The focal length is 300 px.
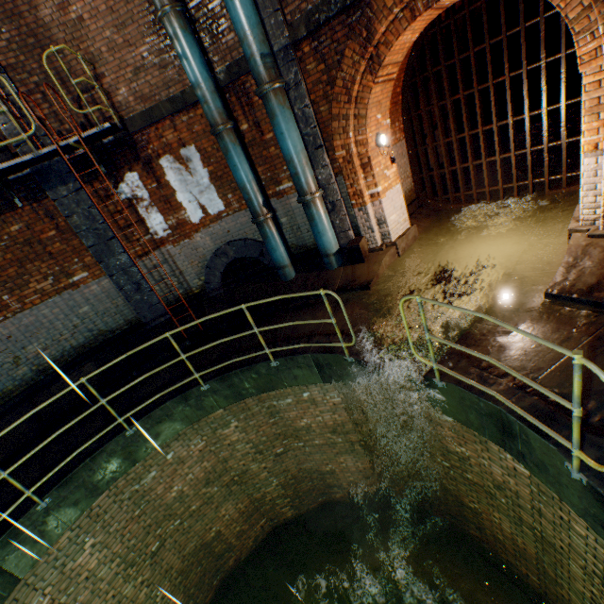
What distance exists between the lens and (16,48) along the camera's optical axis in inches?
234

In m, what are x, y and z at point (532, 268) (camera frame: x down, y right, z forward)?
(-0.55, 3.80, 4.98)

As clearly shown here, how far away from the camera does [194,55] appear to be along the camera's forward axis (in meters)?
5.77

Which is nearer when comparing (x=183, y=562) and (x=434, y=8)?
(x=434, y=8)

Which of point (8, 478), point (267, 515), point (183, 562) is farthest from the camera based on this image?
point (267, 515)

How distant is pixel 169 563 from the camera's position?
638 centimetres

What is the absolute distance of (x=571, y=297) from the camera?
12.8ft

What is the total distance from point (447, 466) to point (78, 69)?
1069 centimetres

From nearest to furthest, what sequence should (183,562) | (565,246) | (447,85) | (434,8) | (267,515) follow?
(434,8)
(565,246)
(183,562)
(447,85)
(267,515)

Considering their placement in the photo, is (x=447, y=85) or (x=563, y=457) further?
(x=447, y=85)

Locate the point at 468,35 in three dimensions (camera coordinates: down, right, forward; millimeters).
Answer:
(-5618, 3510, 6363)

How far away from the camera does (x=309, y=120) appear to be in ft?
20.2

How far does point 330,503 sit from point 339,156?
8642 mm

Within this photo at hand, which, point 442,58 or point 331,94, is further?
point 442,58

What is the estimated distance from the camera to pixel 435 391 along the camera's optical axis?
155 inches

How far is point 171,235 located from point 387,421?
6.74m

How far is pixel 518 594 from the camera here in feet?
19.7

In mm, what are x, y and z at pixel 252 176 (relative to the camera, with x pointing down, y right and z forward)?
(-2840, -1117, 6809)

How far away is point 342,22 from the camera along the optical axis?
17.2 feet

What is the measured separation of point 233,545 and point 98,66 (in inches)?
442

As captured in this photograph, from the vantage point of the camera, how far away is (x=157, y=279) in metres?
8.09

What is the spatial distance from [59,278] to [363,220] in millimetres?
7318

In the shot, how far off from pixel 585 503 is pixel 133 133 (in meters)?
9.33
